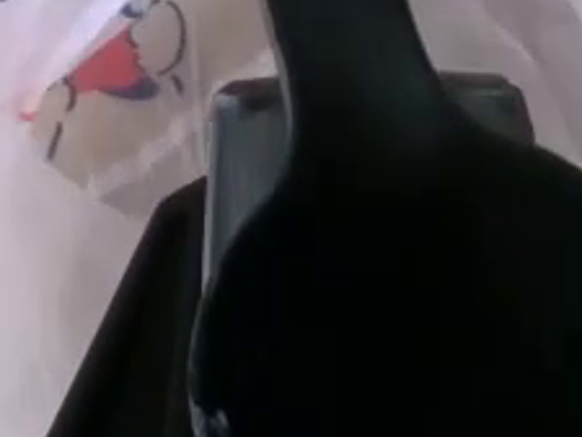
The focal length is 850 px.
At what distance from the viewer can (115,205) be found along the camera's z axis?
10.95 inches

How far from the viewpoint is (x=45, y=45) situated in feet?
0.706

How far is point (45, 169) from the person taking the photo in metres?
0.259

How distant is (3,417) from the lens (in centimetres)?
24.3

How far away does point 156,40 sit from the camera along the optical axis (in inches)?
10.36

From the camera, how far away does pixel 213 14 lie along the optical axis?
0.262 m

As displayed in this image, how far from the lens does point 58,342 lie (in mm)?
262

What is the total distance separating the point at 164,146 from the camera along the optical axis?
27.5 centimetres

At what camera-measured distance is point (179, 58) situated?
267 mm
